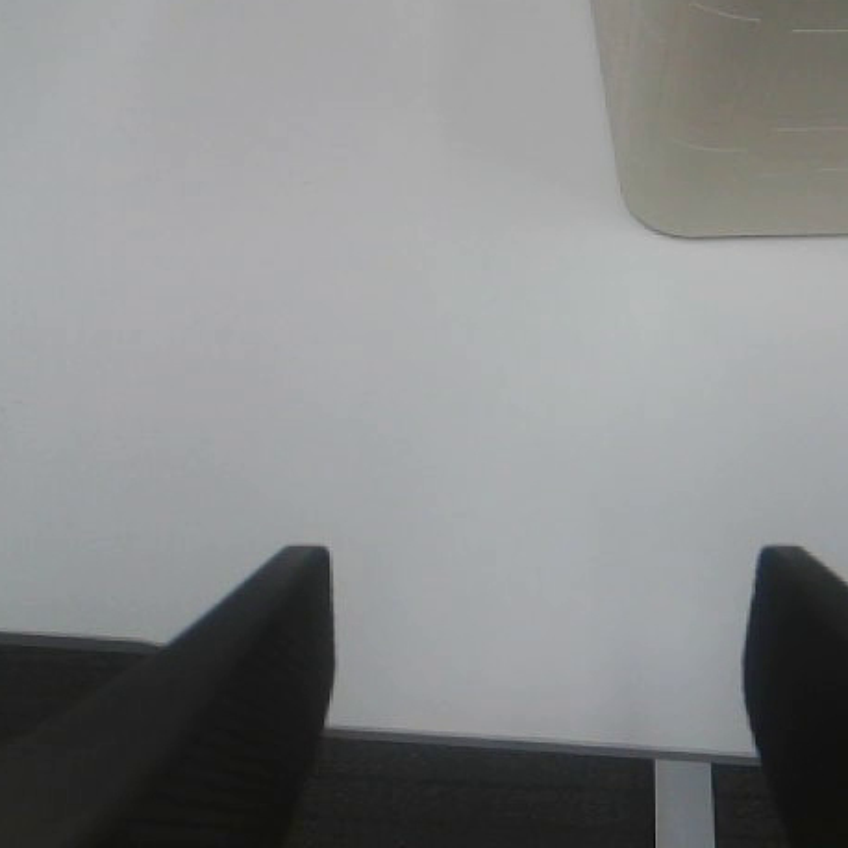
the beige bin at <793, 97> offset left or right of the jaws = right: 10.7 cm
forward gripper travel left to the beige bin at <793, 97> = 28.4 cm
